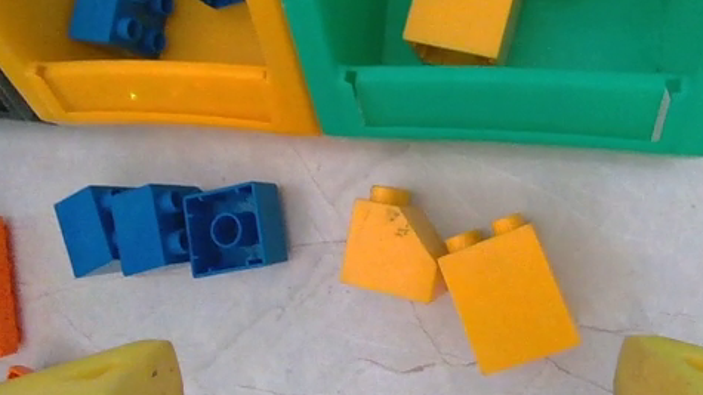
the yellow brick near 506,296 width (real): 30 mm
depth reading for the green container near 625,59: 200 mm
